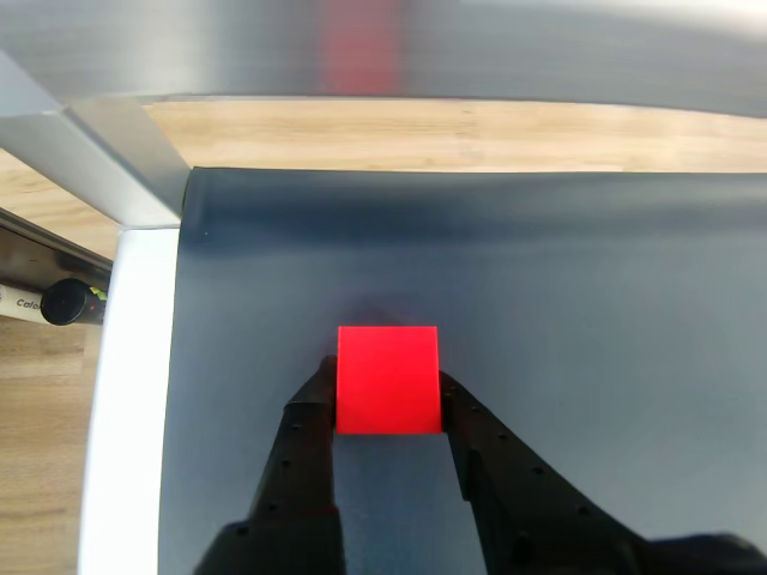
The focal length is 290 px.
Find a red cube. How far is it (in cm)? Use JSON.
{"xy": [387, 377], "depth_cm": 10.2}
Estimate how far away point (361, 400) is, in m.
0.10
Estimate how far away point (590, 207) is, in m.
0.15
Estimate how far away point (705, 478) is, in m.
0.12
